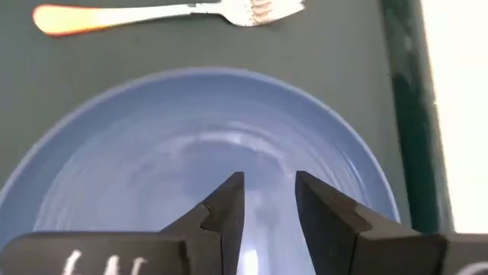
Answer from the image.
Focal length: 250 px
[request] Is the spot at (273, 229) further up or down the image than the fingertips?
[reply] down
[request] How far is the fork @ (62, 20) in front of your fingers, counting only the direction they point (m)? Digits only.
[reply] 0.077
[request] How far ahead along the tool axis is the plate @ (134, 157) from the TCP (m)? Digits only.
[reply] 0.045
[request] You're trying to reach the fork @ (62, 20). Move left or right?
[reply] left
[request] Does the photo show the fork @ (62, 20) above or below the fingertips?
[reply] above
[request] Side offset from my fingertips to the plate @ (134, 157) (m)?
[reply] left by 0.081
